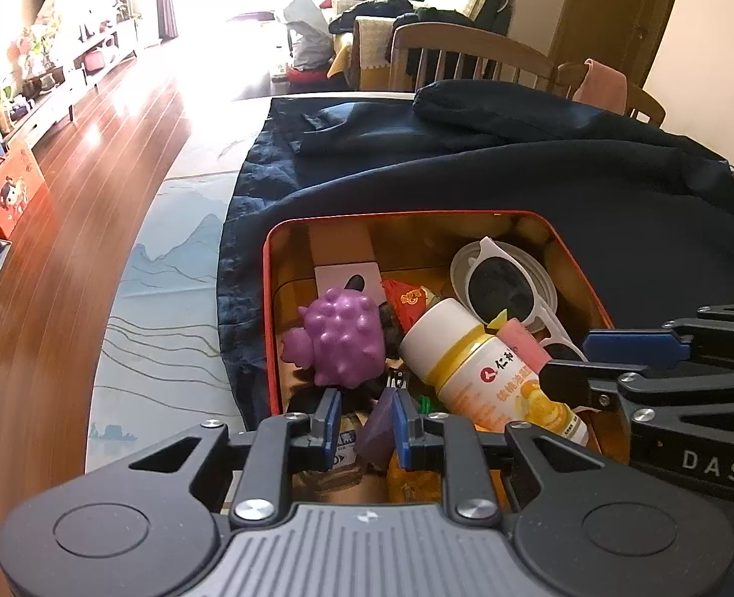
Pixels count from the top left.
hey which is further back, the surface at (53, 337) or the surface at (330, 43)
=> The surface at (330, 43)
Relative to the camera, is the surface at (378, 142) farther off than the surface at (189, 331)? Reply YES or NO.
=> YES
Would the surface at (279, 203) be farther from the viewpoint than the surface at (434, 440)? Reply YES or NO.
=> YES
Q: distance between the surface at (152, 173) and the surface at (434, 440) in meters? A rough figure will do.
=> 1.95m
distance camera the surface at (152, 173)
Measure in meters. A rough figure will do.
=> 1.59m
